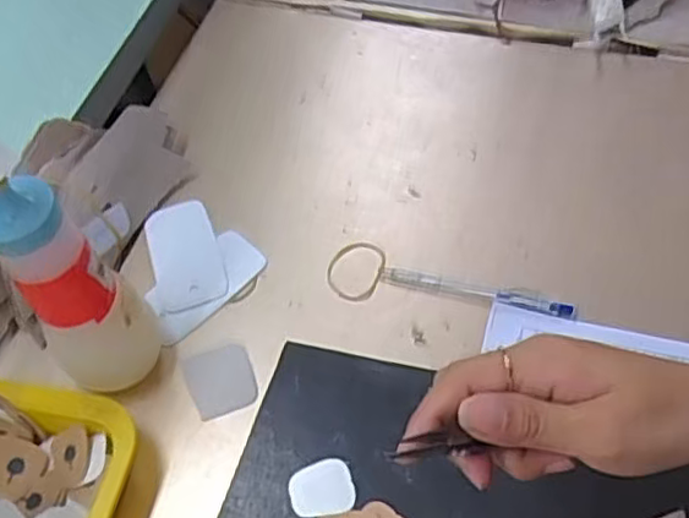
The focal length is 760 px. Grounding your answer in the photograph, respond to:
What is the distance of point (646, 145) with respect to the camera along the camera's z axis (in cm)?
62.1

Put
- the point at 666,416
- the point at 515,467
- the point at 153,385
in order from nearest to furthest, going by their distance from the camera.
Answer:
the point at 666,416
the point at 515,467
the point at 153,385

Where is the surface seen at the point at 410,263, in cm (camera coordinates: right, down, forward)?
(4.9, 0.4, 56.9)

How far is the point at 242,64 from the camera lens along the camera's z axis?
70.4 cm

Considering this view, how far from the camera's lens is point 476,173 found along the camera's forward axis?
61.8cm

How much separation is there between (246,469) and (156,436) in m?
0.081

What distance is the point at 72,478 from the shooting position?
0.481 metres

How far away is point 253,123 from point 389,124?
0.119 meters

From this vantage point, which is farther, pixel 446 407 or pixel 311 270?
pixel 311 270

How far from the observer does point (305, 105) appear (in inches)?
26.87

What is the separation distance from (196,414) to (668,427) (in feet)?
1.053

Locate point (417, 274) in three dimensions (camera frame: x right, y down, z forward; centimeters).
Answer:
(5.4, 1.2, 56.4)

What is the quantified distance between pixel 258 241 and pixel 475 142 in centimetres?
19.7

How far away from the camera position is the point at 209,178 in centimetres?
63.4

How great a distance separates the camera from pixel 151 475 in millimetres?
503

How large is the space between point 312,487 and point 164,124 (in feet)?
1.094

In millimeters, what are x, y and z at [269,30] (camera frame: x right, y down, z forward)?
(-72, -220, 738)

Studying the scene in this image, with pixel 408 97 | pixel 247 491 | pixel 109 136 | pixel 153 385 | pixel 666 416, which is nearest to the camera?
pixel 666 416

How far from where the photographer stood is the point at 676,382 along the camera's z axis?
1.003 feet

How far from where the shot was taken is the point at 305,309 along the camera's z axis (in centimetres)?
56.3

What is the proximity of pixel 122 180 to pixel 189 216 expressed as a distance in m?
0.059

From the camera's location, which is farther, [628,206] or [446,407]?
[628,206]
